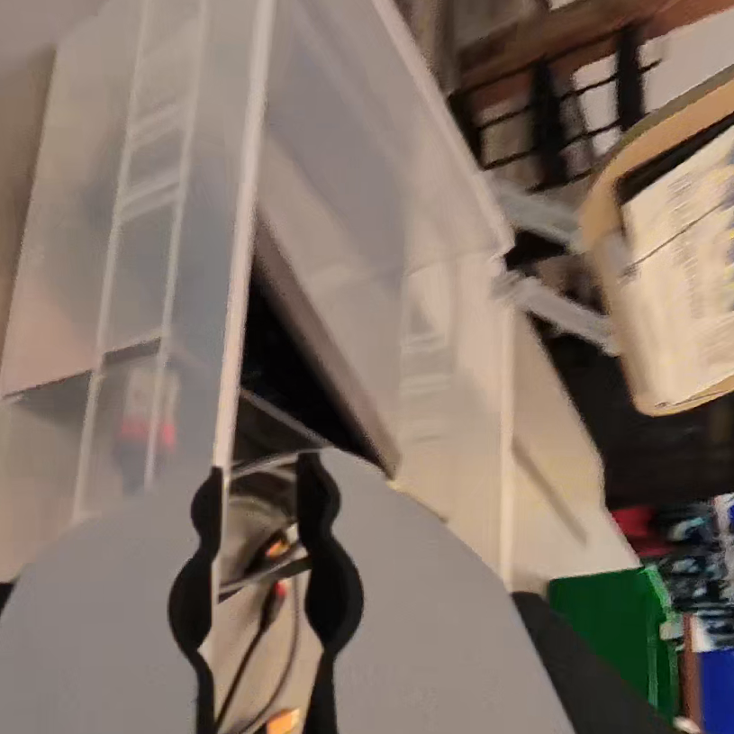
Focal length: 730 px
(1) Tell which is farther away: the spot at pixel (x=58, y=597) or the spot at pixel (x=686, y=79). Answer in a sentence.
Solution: Seen from the camera, of the spot at pixel (x=58, y=597) and the spot at pixel (x=686, y=79) the further one is the spot at pixel (x=686, y=79).
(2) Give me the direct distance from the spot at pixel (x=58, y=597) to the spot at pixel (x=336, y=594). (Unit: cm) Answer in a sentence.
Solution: The direct distance between the spot at pixel (x=58, y=597) and the spot at pixel (x=336, y=594) works out to 3.6 cm.
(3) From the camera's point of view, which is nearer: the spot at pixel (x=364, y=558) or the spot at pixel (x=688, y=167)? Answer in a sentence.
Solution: Looking at the spot at pixel (x=364, y=558) and the spot at pixel (x=688, y=167), what sits nearer the lens is the spot at pixel (x=364, y=558).
